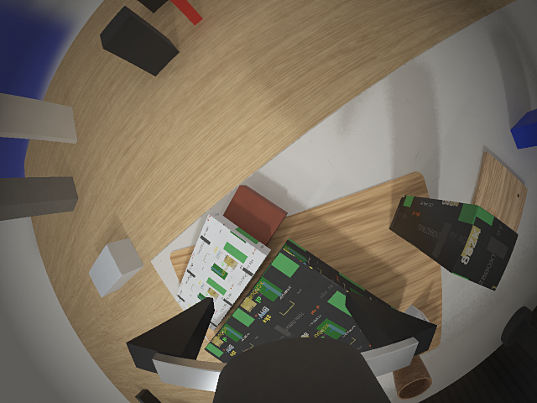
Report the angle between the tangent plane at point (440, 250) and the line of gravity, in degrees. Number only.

0

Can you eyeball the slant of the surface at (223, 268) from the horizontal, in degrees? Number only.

8

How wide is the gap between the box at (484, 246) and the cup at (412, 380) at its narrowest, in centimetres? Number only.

17.5

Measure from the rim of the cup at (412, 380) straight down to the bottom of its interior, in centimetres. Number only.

6.7

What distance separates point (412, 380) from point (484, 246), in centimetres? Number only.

22.8

